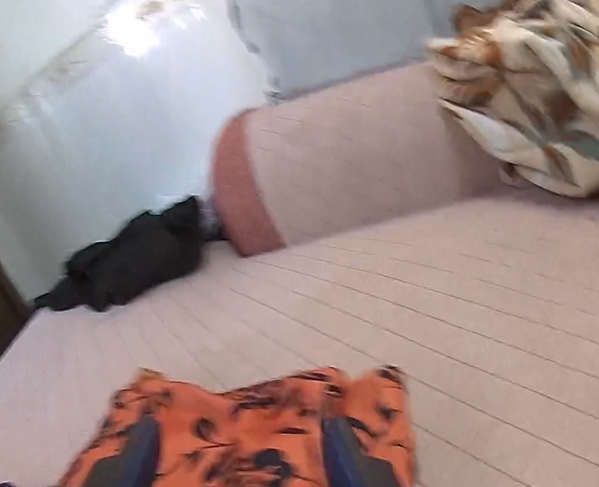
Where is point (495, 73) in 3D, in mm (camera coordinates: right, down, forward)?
(275, -244, 454)

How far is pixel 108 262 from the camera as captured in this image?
605 mm

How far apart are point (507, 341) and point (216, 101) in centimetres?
78.2

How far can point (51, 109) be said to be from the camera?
34.11 inches

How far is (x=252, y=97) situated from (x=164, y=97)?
0.693ft

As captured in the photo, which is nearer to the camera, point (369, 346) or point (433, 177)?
point (369, 346)

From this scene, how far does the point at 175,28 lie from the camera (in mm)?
772

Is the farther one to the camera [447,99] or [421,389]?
[447,99]

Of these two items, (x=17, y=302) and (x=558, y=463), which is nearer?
(x=558, y=463)

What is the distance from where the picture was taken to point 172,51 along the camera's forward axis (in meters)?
0.797

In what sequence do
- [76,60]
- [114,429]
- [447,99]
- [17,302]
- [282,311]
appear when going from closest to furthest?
[114,429], [282,311], [447,99], [76,60], [17,302]

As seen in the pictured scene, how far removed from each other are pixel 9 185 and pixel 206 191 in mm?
763

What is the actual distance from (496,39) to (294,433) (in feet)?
1.685

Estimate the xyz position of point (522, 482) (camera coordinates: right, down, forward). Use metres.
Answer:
(0.133, 0.122, 0.162)

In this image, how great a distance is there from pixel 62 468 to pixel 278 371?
233 mm

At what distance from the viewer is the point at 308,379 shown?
23.4 centimetres

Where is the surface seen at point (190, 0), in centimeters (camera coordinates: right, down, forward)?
(-21.5, -56.9, 74.3)

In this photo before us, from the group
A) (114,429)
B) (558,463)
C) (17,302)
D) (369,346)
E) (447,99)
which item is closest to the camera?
(558,463)

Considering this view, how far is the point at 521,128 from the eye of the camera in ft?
1.446

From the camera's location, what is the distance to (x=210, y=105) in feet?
2.793

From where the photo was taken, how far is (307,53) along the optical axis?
66.7cm

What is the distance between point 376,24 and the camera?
62.8 centimetres

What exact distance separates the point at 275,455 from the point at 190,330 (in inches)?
11.72
